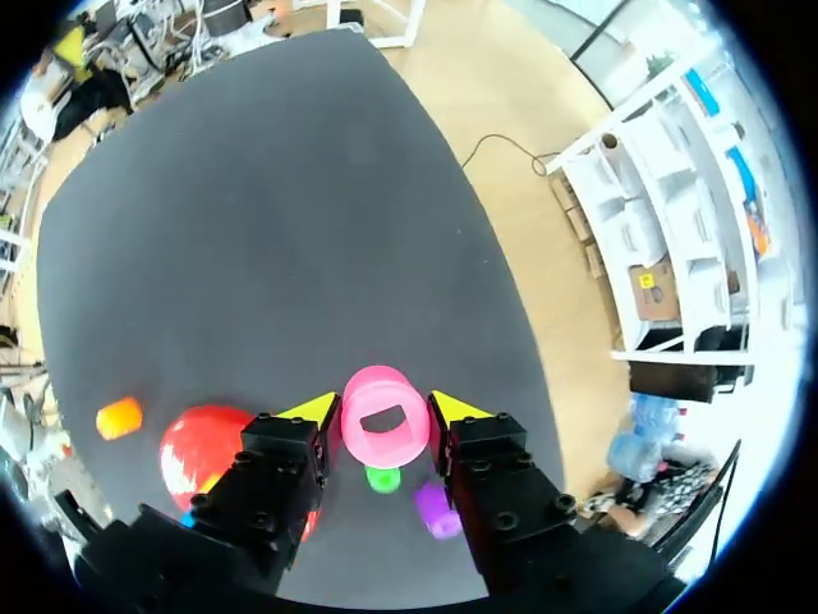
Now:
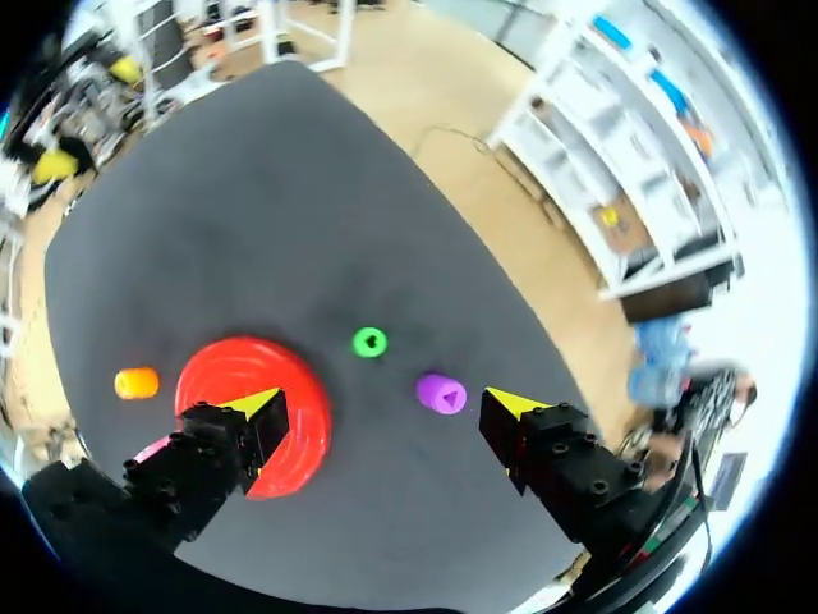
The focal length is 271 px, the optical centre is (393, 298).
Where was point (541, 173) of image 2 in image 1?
[592, 214]
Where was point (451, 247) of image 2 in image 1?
[499, 356]
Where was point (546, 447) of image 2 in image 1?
on the gripper
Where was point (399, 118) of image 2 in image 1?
[460, 116]
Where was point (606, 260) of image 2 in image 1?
[630, 322]
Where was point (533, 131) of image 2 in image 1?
[597, 168]
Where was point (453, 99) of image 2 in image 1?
[519, 110]
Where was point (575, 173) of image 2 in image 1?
[628, 227]
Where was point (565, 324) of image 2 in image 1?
[571, 375]
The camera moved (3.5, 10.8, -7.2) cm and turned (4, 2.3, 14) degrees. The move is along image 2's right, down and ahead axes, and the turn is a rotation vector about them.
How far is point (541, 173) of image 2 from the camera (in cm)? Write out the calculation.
In image 1: (592, 214)
Lens distortion: too large to triangulate
Estimated depth ~ 114.5 cm
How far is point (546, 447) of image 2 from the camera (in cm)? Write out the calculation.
In image 1: it moves with the camera, so can't triangulate
Estimated depth ~ 6.1 cm
